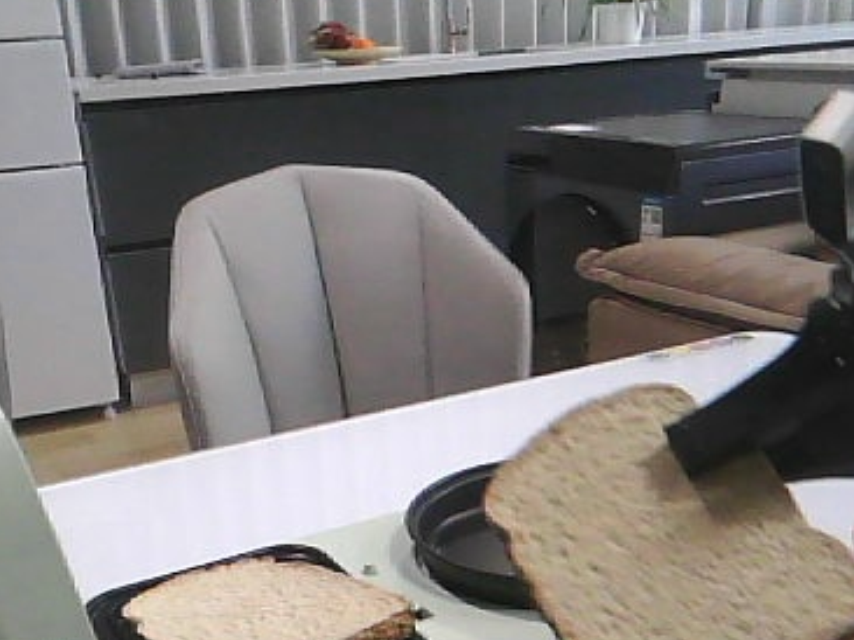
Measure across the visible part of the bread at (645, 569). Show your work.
True span: about 9.8 cm
Opposite edges: (555, 629), (780, 482)
Span in pixels = sqrt((780 - 555)^2 + (629 - 482)^2) = 269 px
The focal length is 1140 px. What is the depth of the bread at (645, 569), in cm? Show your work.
Distance from the camera = focal length * true span / span in pixels = 1140 * 9.8 / 269 = 41.5 cm
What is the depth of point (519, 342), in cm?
148.3
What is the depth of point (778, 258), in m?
1.871
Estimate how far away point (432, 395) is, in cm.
153.8
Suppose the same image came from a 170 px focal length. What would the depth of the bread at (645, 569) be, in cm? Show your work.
Distance from the camera = focal length * true span / span in pixels = 170 * 9.8 / 269 = 6.2 cm
